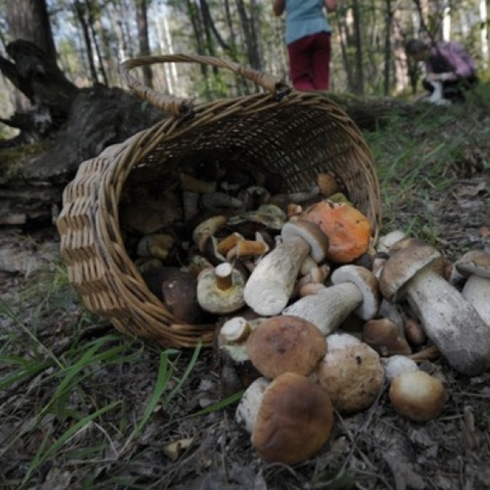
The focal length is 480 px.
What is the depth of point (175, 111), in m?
0.57
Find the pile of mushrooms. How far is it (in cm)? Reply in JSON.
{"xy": [316, 305], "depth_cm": 54.2}
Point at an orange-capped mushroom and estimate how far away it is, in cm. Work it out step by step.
Location: (341, 228)
Edge pixels: (318, 202), (362, 253)
Span in pixels = sqrt((362 - 318)**2 + (253 - 202)**2) = 67 px
True span ~ 9.3 cm
Distance from the camera = focal length * true span / span in pixels = 480 * 9.3 / 67 = 66.6 cm
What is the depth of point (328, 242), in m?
0.66
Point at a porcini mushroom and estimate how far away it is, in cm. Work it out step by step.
Location: (439, 309)
Edge pixels: (394, 253), (486, 368)
Span in pixels = sqrt((486 - 394)**2 + (368 - 253)**2) = 147 px
True span ~ 16.3 cm
Distance from the camera = focal length * true span / span in pixels = 480 * 16.3 / 147 = 53.2 cm
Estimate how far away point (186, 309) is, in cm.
58.6
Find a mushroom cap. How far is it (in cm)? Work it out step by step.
Location: (292, 420)
Edge pixels: (277, 461), (308, 378)
Span in pixels = sqrt((308 - 277)**2 + (461 - 378)**2) = 89 px
True span ~ 7.7 cm
Distance from the camera = focal length * true span / span in pixels = 480 * 7.7 / 89 = 41.5 cm
